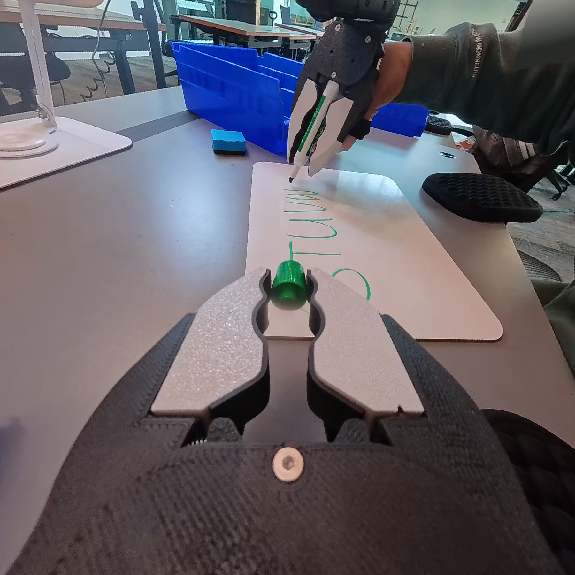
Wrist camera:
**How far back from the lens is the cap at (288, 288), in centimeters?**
Its depth is about 12.2 cm.

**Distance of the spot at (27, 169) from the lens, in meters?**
Close to 0.296 m.

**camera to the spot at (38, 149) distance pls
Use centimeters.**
I'd estimate 32.2 cm.

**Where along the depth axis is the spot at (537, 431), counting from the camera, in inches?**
Close to 5.9 in.

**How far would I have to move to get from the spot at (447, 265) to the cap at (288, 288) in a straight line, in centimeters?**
approx 24.1 cm

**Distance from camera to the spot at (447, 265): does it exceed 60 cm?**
no

